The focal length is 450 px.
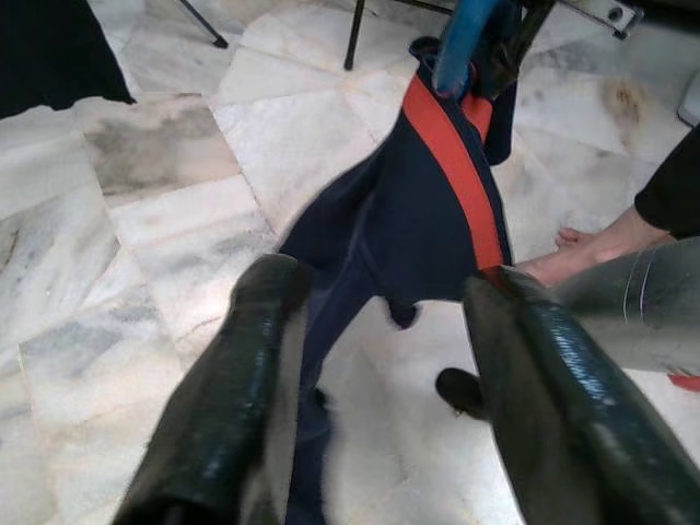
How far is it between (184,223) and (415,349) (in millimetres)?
574

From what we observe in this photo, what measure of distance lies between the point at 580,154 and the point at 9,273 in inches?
52.54

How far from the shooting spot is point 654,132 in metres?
1.111

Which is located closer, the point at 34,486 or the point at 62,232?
the point at 34,486

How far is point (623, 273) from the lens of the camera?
33.6 cm

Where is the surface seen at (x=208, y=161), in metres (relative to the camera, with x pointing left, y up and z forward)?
(0.350, 0.244, 1.059)

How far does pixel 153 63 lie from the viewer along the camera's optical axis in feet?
3.938

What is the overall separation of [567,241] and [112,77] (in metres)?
1.061

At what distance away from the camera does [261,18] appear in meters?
1.278

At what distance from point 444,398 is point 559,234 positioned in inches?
18.09

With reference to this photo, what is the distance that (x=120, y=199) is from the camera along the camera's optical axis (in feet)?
3.319

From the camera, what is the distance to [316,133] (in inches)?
43.14

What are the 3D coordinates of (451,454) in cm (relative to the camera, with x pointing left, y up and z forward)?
(-17.2, -33.9, 77.8)

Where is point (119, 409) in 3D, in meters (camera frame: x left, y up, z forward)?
(0.436, -0.273, 0.817)

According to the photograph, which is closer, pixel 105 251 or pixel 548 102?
pixel 105 251

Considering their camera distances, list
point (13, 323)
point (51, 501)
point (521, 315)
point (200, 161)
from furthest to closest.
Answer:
point (200, 161) → point (13, 323) → point (51, 501) → point (521, 315)

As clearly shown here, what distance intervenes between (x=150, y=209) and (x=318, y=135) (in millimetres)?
434

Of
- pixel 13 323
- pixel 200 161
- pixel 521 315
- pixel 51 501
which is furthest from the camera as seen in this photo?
pixel 200 161

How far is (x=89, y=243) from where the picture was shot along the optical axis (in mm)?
964

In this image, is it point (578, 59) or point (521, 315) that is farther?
point (578, 59)

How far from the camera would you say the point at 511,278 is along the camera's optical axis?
8.5 centimetres

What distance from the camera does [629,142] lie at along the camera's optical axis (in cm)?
109.8

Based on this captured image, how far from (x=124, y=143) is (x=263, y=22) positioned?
53.8 centimetres
